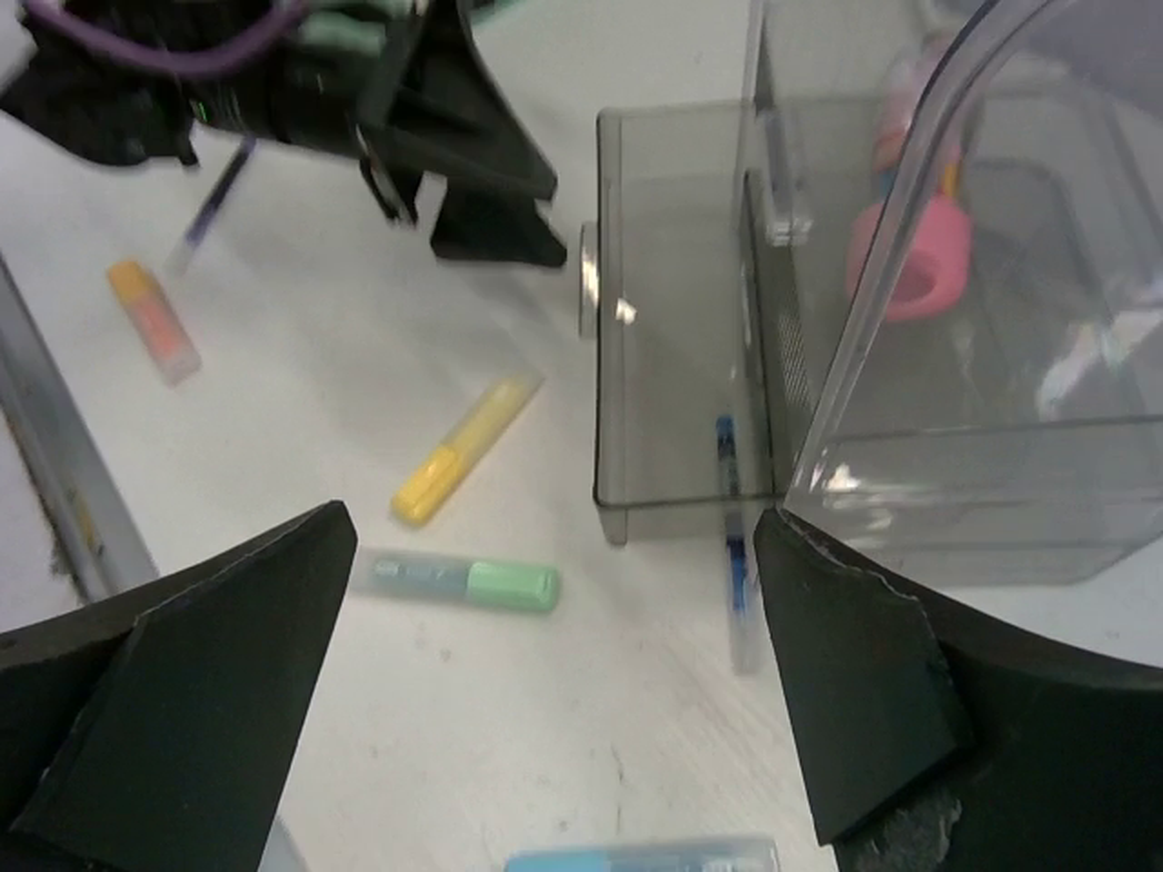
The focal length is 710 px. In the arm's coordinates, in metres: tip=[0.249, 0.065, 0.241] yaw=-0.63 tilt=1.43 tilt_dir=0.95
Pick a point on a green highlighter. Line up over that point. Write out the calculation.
Green highlighter: pixel (464, 582)
Going straight down, the gripper lands at: (611, 720)
Gap right in the image ≈ -0.076 m
Gap up in the image ≈ 0.069 m
Image right, in the arm's axes = (cos(yaw), sin(yaw)) = (cos(-0.63), sin(-0.63)) = (0.808, -0.589)
Image up, in the arm's axes = (-sin(yaw), cos(yaw)) = (0.589, 0.808)
Move = gap right × image right + gap up × image up = -0.076 × (0.808, -0.589) + 0.069 × (0.589, 0.808) = (-0.021, 0.101) m
Target = tip + move = (0.249, 0.065) + (-0.021, 0.101) = (0.228, 0.166) m
Length of the move = √((-0.021)² + 0.101²) = 0.103 m
Lined up already (within 0.02 m)? 0.103 ≥ 0.02, so no
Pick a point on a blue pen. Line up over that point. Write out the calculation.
Blue pen: pixel (731, 536)
Going straight down, the gripper lands at: (611, 720)
Gap right in the image ≈ 0.065 m
Gap up in the image ≈ 0.091 m
Image right, in the arm's axes = (cos(yaw), sin(yaw)) = (cos(-0.63), sin(-0.63)) = (0.808, -0.589)
Image up, in the arm's axes = (-sin(yaw), cos(yaw)) = (0.589, 0.808)
Move = gap right × image right + gap up × image up = 0.065 × (0.808, -0.589) + 0.091 × (0.589, 0.808) = (0.106, 0.035) m
Target = tip + move = (0.249, 0.065) + (0.106, 0.035) = (0.355, 0.100) m
Length of the move = √(0.106² + 0.035²) = 0.112 m
Lined up already (within 0.02 m)? 0.112 ≥ 0.02, so no
